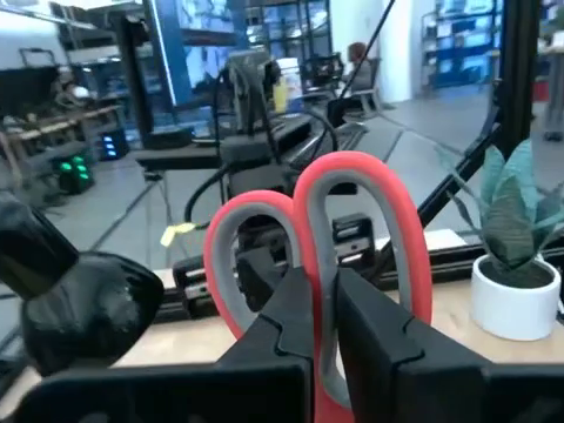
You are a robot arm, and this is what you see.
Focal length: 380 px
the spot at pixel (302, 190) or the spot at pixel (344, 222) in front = the spot at pixel (302, 190)
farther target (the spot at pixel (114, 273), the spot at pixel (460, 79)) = the spot at pixel (460, 79)
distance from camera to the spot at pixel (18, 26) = 166.4 inches
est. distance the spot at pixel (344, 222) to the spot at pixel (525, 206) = 8.3 inches
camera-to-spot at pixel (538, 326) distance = 17.4 inches
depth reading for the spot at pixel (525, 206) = 15.8 inches
